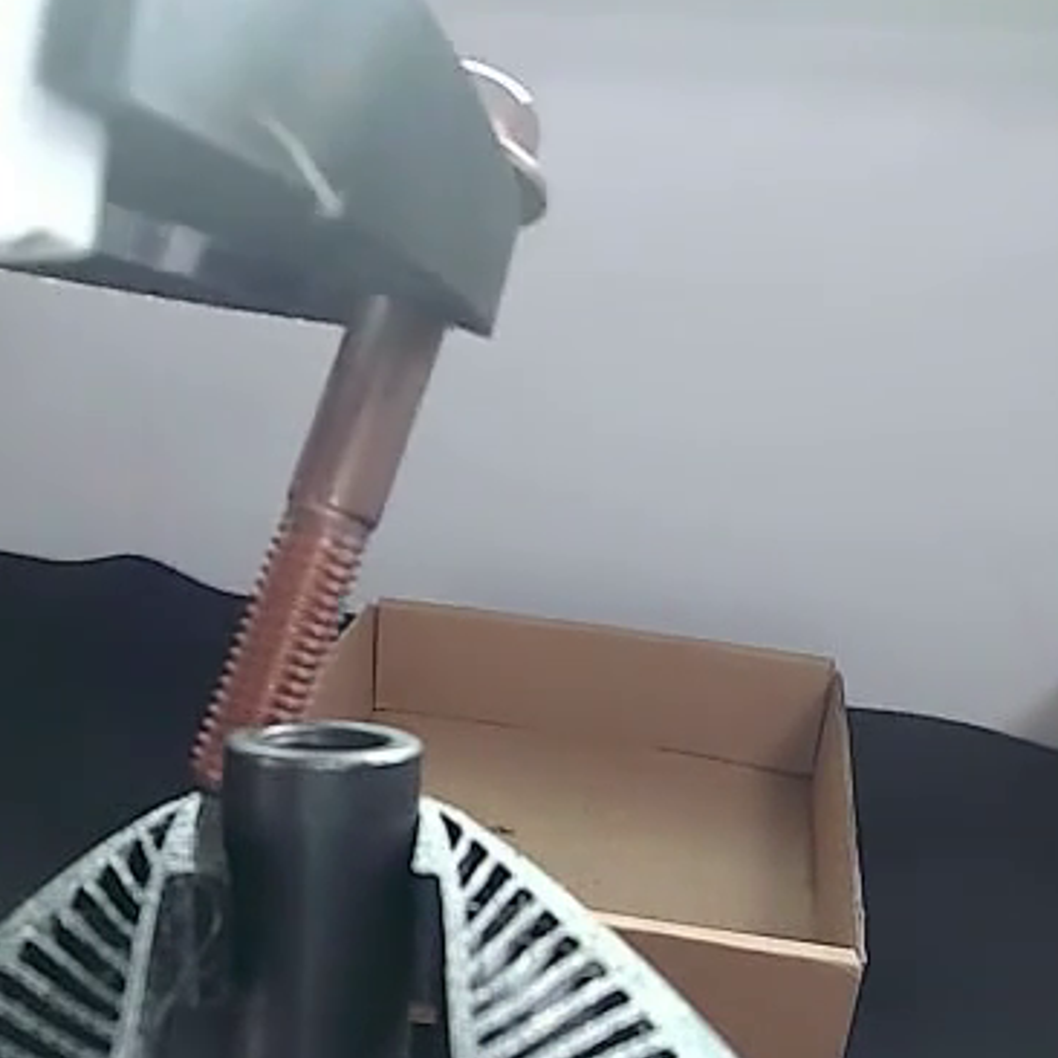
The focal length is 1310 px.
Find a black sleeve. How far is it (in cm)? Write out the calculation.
Pixel: (313, 949)
Opposite edges: (229, 927), (414, 927)
Size in pixels = 414 − 229 = 185 px
Actual size ≈ 1.7 cm
Depth = focal length × actual size / size in pixels = 1310 × 1.7 / 185 = 12.0 cm
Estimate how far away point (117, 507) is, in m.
0.553
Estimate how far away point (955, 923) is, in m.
0.371
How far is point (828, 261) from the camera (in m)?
0.419
